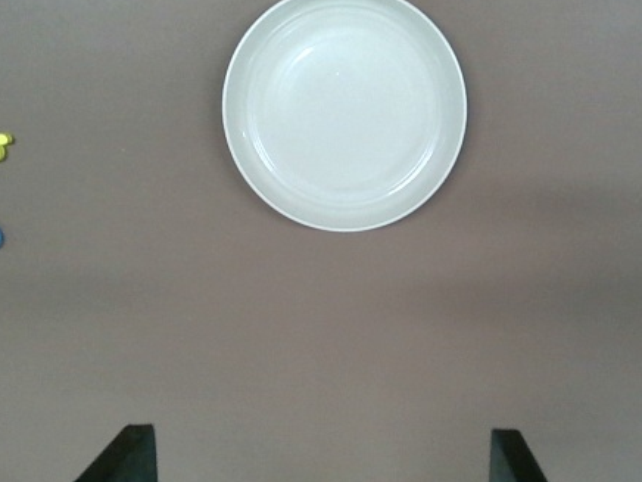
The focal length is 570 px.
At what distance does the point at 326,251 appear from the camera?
1.719 feet

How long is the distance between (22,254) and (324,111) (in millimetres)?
308

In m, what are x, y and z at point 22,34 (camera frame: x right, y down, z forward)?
(-0.244, -0.170, 0.483)

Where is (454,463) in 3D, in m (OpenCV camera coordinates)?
(0.139, 0.232, 0.586)

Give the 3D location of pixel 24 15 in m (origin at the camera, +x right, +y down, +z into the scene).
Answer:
(-0.241, -0.184, 0.478)

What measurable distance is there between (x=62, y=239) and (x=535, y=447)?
1.659 feet

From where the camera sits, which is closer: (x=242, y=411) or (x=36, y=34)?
(x=36, y=34)

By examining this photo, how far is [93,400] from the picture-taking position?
23.13 inches

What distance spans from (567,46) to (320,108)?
0.21 meters

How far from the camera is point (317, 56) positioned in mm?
468

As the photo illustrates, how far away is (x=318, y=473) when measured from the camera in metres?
0.60

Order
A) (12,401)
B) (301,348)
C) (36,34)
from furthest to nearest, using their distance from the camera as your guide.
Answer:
(12,401) > (301,348) > (36,34)

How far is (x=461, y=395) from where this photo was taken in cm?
56.0

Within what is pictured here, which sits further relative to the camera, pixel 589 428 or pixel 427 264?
pixel 589 428

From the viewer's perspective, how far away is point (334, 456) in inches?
23.29

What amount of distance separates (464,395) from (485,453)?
0.07m

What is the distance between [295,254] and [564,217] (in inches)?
9.73

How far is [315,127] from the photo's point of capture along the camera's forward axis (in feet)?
1.59

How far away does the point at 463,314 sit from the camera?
0.53 meters

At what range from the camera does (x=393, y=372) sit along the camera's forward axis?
1.827ft

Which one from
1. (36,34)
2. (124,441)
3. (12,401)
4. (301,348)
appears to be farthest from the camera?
(12,401)

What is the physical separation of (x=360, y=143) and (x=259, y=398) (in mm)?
272

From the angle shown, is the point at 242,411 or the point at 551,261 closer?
the point at 551,261
